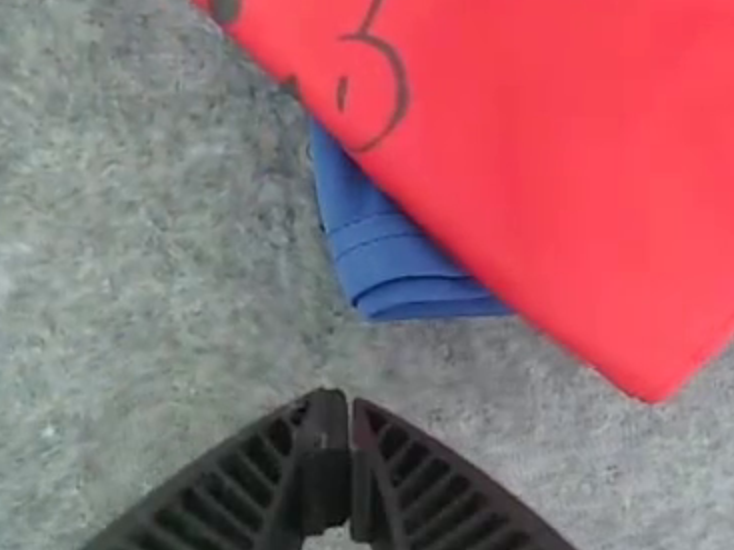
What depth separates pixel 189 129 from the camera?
23.9 cm

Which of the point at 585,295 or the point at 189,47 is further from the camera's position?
the point at 189,47

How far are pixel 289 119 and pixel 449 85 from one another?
5.6 centimetres

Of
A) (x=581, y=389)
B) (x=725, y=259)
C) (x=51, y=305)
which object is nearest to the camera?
(x=725, y=259)

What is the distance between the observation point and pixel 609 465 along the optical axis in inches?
10.44

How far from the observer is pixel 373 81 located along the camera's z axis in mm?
201

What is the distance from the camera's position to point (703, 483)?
27.2 cm

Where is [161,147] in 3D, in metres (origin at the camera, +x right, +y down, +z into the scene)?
(-0.053, -0.033, 0.237)

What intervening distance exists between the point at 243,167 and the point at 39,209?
5.2cm

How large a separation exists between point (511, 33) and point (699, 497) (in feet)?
0.507

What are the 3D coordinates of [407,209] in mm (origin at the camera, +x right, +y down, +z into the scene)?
(9, -15, 207)

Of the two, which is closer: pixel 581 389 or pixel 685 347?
pixel 685 347

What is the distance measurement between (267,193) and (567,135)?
0.082 meters

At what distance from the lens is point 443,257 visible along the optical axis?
0.212 meters

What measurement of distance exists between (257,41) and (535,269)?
0.265 feet

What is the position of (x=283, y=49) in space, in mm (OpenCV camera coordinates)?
(-19, -50, 201)

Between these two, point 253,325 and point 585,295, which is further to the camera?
point 253,325

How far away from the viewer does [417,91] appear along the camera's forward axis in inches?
7.98

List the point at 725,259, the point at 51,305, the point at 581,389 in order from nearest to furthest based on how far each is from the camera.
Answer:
the point at 725,259
the point at 51,305
the point at 581,389

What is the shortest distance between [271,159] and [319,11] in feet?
0.174

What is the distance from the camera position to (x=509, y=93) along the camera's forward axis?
20.7cm

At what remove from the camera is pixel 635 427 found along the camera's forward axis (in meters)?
0.267

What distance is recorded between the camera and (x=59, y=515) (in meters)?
0.232
